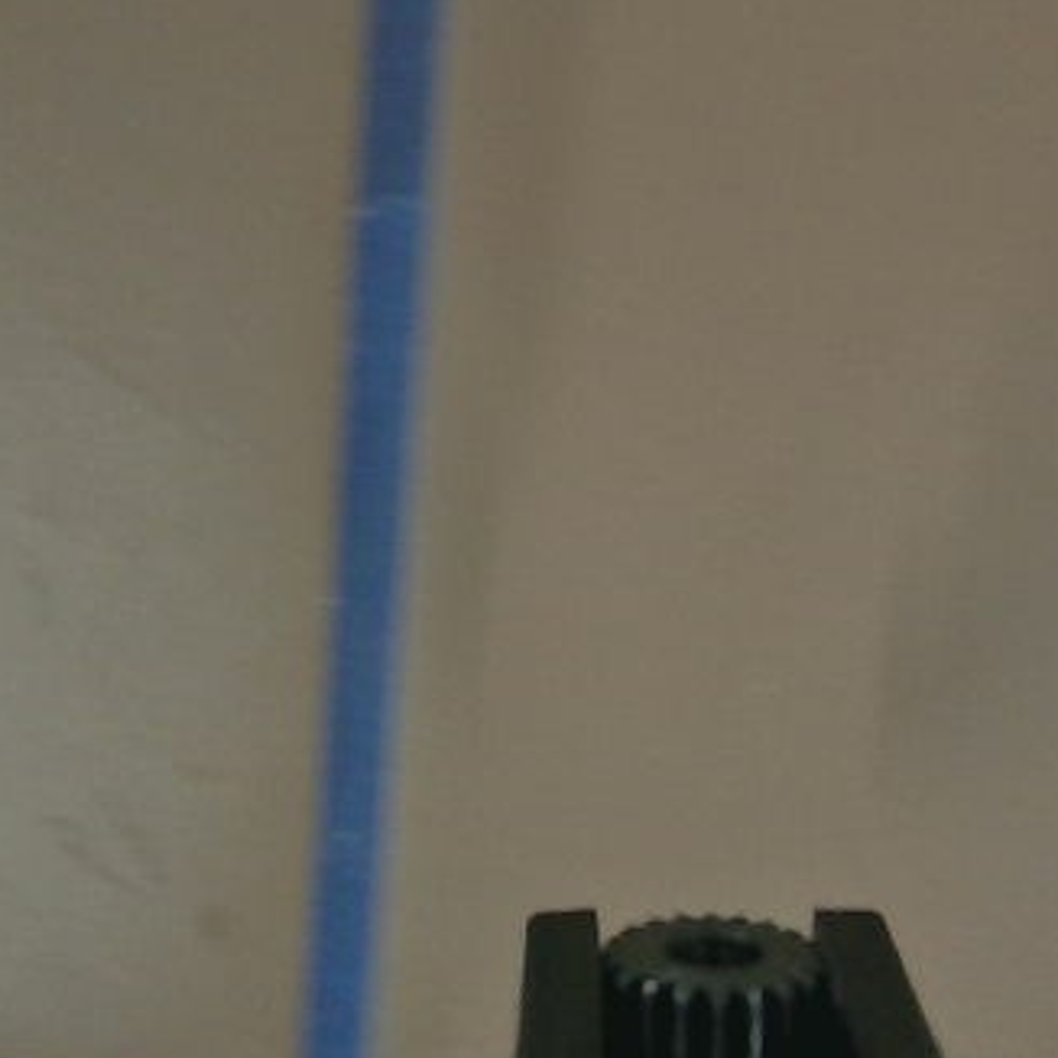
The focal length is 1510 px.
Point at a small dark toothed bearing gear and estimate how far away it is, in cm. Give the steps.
Pixel: (712, 1001)
Edges: (605, 1017), (829, 1017)
Size in the image = 829 - 605 = 224 px
True size ~ 2.0 cm
Depth = focal length * true size / size in the image = 1510 * 2.0 / 224 = 13.5 cm
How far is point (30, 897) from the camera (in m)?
0.222
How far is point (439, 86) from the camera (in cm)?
20.0
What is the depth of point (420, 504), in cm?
21.0
